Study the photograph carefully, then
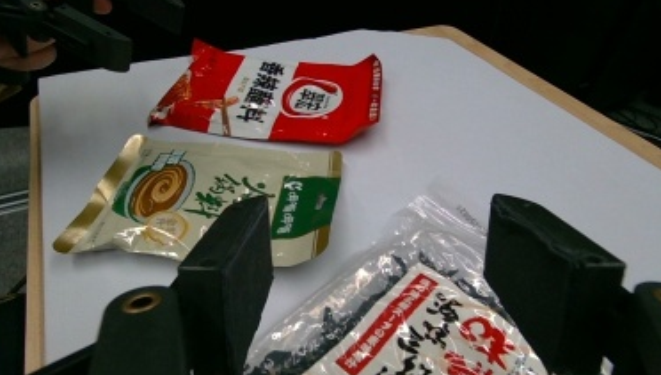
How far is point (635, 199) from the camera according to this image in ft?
1.069

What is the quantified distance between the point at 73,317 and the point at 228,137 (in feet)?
0.621

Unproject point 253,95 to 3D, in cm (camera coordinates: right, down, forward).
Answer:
(-7.9, -9.5, 40.3)

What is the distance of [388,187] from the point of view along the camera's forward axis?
323 mm

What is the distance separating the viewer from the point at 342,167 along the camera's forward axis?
33.9 centimetres

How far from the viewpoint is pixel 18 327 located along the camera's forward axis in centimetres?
31.6

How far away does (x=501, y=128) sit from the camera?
396mm

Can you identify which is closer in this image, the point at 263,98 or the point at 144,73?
the point at 263,98

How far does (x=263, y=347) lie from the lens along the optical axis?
0.674 feet

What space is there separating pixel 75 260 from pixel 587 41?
159.9cm

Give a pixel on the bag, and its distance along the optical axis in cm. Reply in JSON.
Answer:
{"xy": [414, 335], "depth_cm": 20.8}

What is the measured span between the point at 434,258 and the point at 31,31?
0.277 meters

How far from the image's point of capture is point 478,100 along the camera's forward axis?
435 millimetres

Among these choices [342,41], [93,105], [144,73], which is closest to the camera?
[93,105]

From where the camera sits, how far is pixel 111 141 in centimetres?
35.1

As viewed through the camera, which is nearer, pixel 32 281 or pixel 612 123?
pixel 32 281

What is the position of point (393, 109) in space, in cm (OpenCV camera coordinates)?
(6.8, -8.3, 41.1)
